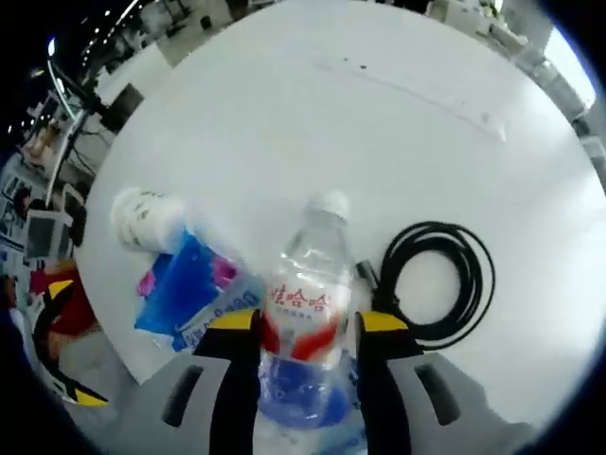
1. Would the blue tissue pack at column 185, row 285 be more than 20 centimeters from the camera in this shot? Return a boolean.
False
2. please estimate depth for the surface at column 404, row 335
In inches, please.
2.9 inches
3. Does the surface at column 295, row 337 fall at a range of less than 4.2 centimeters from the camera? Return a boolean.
False
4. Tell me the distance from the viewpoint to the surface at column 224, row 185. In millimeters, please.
195 millimeters
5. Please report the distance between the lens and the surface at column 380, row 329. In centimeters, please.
8.3 centimeters
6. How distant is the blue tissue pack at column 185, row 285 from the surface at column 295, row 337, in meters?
0.113 meters
